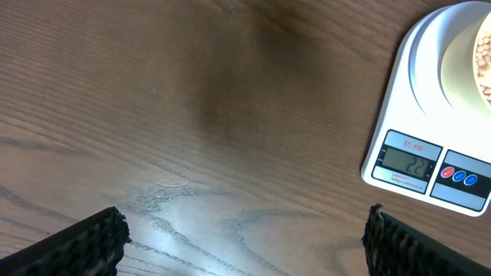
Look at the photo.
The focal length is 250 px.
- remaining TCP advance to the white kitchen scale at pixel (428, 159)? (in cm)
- About 15.8 centimetres
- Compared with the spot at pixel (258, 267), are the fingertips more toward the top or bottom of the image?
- Top
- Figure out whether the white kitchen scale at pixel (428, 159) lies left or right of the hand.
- Right
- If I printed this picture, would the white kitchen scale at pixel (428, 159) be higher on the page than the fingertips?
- Yes
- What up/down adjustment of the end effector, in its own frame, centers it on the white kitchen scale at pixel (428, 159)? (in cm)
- 6.6 centimetres down
